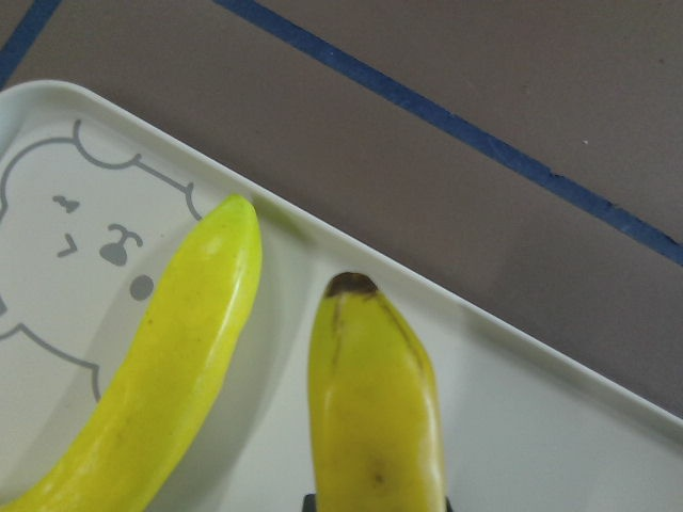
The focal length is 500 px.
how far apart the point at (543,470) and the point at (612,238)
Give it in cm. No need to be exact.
11 cm
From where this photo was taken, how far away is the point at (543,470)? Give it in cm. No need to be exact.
21 cm
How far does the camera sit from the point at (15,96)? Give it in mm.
203 mm
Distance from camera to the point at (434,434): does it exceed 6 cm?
yes
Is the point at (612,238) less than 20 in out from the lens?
yes
